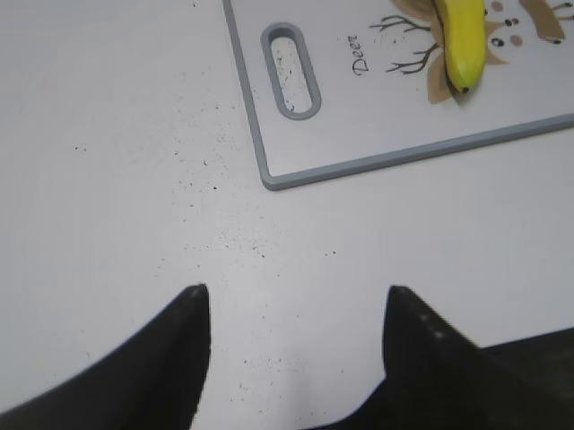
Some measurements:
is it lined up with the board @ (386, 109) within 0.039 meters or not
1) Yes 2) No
2
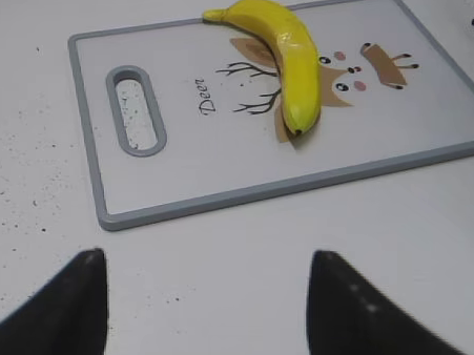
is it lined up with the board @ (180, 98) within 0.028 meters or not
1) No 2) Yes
1
